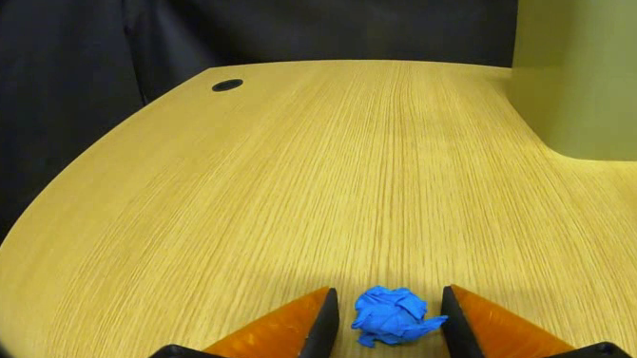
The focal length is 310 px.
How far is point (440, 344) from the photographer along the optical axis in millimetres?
116

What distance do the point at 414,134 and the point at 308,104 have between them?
0.464ft

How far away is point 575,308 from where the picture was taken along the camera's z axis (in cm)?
10.3

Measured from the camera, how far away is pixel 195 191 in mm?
236

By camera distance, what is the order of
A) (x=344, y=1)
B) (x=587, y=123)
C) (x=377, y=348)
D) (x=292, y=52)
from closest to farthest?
(x=377, y=348), (x=587, y=123), (x=344, y=1), (x=292, y=52)

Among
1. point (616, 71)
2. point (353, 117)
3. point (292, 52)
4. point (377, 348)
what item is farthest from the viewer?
point (292, 52)

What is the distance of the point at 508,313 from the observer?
0.097 m

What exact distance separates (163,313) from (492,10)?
2.198ft

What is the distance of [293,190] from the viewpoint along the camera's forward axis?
223mm

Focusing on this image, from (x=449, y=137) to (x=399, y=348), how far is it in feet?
0.706

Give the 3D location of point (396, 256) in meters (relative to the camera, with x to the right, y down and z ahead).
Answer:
(0.042, 0.050, 0.161)

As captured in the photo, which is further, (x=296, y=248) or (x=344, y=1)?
(x=344, y=1)

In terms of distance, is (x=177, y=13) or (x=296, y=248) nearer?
(x=296, y=248)

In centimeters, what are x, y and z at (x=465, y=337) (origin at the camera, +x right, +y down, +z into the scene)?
(5.2, 7.1, 9.2)

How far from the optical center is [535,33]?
0.216 metres

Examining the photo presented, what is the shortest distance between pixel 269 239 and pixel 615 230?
0.240 m

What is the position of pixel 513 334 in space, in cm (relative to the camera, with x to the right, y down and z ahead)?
(6.8, 6.9, 8.3)

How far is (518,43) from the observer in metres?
0.264

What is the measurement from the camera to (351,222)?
0.620 feet

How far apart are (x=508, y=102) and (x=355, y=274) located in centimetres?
32.0

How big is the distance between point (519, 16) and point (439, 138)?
8.18 inches

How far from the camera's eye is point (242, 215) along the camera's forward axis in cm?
20.7

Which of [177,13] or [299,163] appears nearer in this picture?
[299,163]
